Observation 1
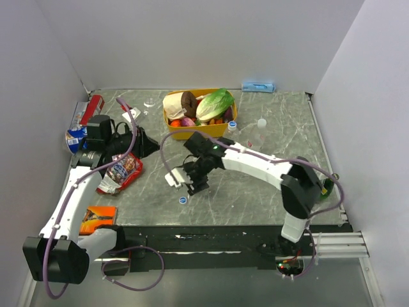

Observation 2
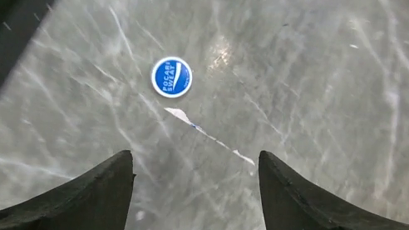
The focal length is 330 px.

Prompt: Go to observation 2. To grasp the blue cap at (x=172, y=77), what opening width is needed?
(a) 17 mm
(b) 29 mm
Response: b

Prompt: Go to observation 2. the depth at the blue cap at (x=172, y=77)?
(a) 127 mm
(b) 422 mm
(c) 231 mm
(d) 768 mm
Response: c

